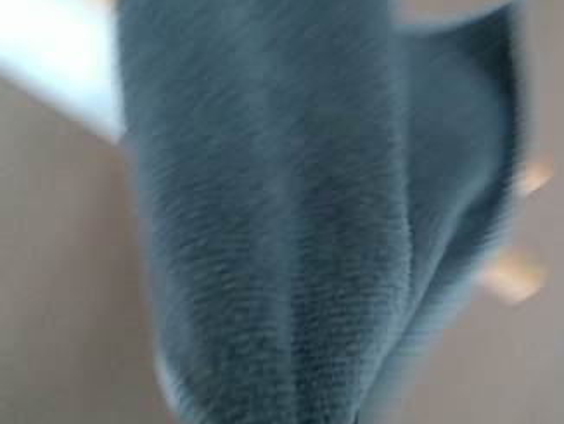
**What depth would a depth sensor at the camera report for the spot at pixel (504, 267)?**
38.1 centimetres

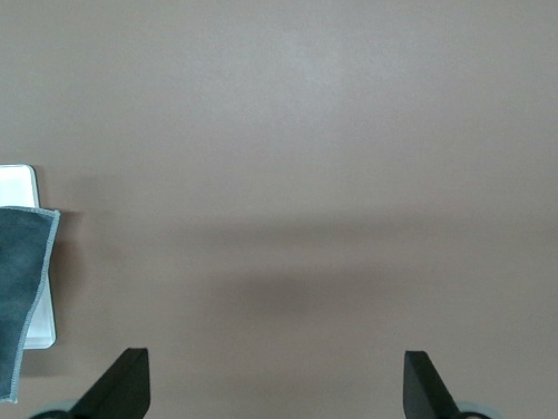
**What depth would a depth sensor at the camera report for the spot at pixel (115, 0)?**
51.0 centimetres

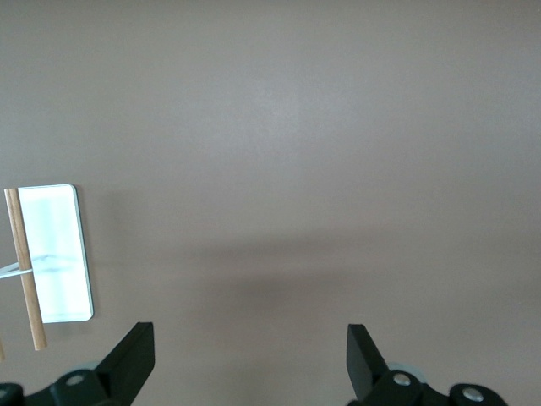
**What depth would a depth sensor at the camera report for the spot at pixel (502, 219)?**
54.2 centimetres

